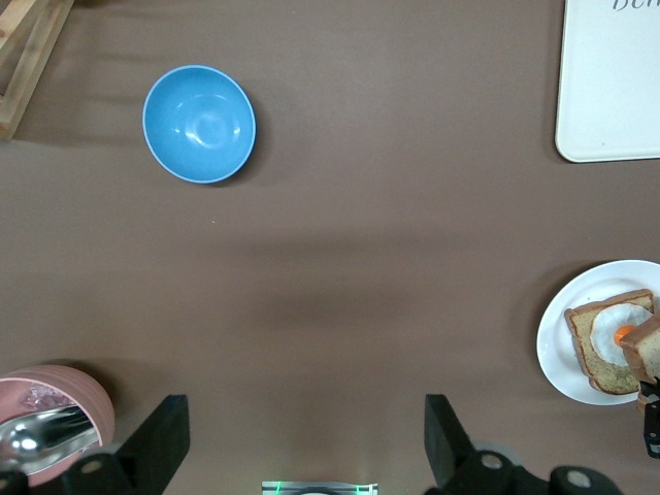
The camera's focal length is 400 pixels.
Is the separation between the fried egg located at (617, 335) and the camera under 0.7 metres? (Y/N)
Y
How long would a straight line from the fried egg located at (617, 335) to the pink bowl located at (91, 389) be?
Roughly 0.761 metres
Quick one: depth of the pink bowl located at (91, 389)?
Roughly 0.584 metres
